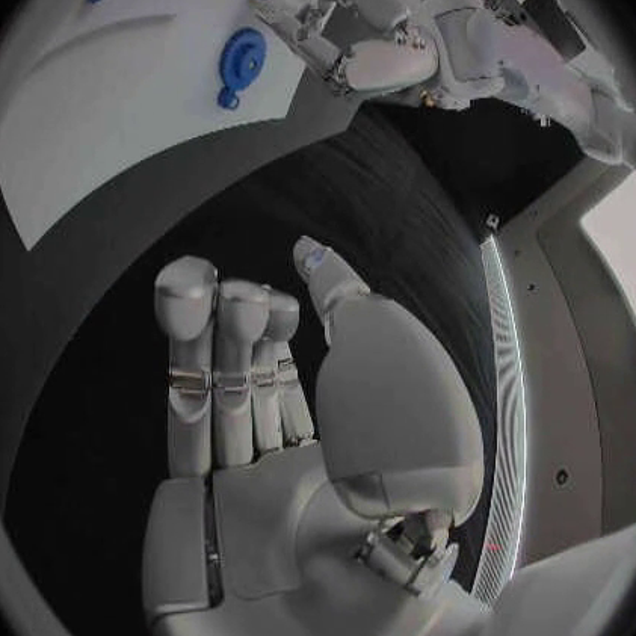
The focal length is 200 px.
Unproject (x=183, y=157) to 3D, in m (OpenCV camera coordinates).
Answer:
(-0.166, -0.161, 0.189)

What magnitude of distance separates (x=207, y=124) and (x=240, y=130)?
0.308 ft

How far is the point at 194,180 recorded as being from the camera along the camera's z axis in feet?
0.77

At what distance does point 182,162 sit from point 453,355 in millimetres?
1414

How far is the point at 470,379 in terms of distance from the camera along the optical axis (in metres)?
1.14

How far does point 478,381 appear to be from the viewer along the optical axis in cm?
119.9

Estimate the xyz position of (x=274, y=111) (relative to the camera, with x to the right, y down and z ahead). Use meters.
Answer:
(-0.070, -0.272, 0.263)

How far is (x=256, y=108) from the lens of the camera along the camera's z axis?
0.734 ft

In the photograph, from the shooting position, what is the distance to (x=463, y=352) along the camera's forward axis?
1176 millimetres

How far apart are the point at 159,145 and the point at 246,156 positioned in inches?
7.87

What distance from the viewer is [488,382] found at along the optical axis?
1294mm

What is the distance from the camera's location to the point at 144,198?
16.8cm

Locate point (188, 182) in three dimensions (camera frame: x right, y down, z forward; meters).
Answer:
(-0.179, -0.153, 0.224)

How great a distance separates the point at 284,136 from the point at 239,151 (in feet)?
0.47

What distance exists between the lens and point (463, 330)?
4.146ft

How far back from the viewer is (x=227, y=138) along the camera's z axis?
0.783 feet
